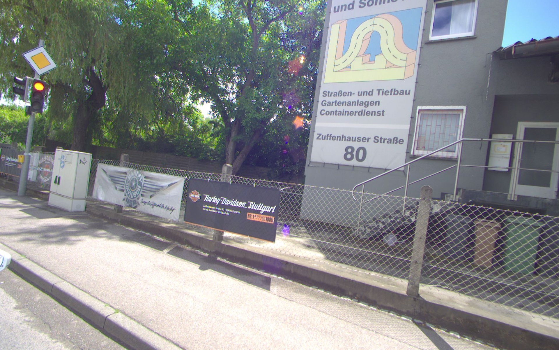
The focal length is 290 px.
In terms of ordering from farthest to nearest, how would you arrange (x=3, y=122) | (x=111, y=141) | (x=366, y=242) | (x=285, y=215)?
(x=3, y=122)
(x=111, y=141)
(x=366, y=242)
(x=285, y=215)

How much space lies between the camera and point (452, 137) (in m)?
8.09

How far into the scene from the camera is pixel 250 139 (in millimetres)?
16227

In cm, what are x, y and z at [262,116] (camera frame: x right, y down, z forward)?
(-85, -297, 1342)

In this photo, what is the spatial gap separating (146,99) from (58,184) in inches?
397

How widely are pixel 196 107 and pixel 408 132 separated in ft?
59.1

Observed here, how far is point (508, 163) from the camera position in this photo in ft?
24.6

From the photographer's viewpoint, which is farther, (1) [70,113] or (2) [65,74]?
(1) [70,113]

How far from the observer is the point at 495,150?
766 centimetres

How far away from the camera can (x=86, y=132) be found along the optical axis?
19302 millimetres

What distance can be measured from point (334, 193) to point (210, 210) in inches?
208

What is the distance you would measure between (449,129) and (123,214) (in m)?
8.73

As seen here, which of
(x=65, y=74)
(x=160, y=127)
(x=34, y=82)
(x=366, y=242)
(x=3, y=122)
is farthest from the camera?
(x=3, y=122)

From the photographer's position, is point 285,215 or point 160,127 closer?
point 285,215

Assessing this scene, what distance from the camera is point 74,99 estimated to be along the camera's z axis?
54.2 ft

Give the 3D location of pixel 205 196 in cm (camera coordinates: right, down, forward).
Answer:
(-133, 23, 509)

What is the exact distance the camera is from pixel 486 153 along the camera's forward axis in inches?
293

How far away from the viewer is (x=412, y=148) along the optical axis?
8.32m

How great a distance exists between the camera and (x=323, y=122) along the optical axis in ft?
31.9

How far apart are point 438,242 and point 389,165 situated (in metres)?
5.63

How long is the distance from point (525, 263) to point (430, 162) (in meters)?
3.28

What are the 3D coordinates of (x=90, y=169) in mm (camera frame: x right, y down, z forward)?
(-4548, -302, 6865)

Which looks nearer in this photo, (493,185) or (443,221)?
(443,221)
